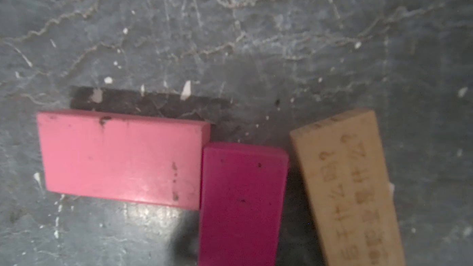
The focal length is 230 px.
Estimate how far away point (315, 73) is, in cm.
8.1
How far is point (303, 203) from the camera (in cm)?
9.2
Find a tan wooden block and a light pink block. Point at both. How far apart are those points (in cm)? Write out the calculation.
Tan wooden block: pixel (338, 147), depth ≈ 7.2 cm
Light pink block: pixel (118, 156), depth ≈ 8.1 cm
Offset in the image plane ≈ 7.4 cm
Depth offset = 8.1 − 7.2 = 0.9 cm
Distance = √(offset in the image plane² + depth offset²) = √(7.4² + 0.9²) = 7.5 cm
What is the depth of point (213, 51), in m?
0.084
